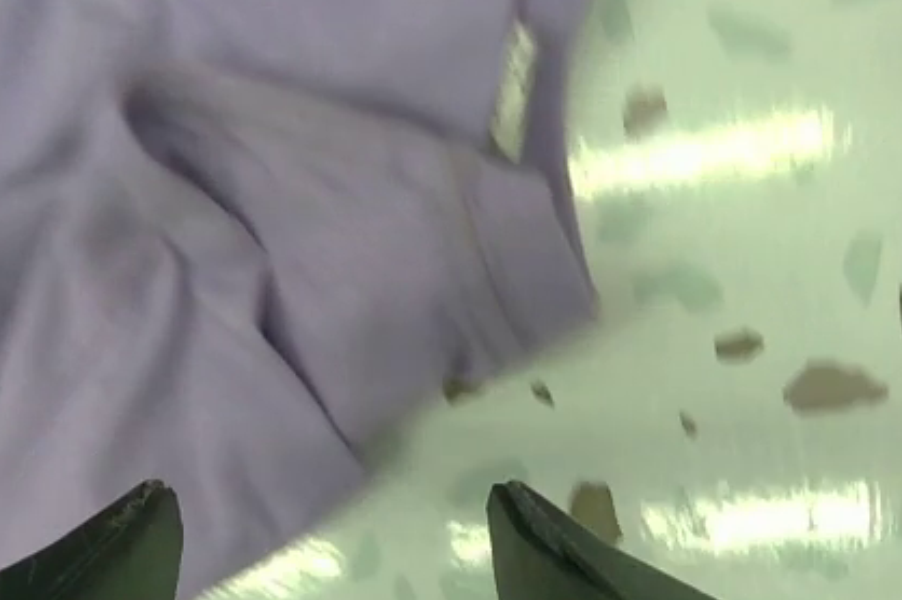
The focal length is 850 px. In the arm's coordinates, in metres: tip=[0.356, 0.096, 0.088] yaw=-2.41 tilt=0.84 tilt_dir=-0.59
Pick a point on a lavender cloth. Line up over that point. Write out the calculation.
Lavender cloth: at (55, 186)
Where the gripper would land: (408, 450)
Error right in the picture ≈ -0.092 m
Error up in the picture ≈ 0.068 m
Picture right, in the arm's axes = (cos(yaw), sin(yaw)) = (cos(-2.41), sin(-2.41)) = (-0.744, -0.668)
Picture up, in the arm's axes = (-sin(yaw), cos(yaw)) = (0.668, -0.744)
Move = error right × picture right + error up × picture up = -0.092 × (-0.744, -0.668) + 0.068 × (0.668, -0.744) = (0.114, 0.011) m
Target = tip + move = (0.356, 0.096) + (0.114, 0.011) = (0.470, 0.107) m
Distance to move = √(0.114² + 0.011²) = 0.115 m
Already lined up (within 0.02 m)? 0.115 ≥ 0.02, so no
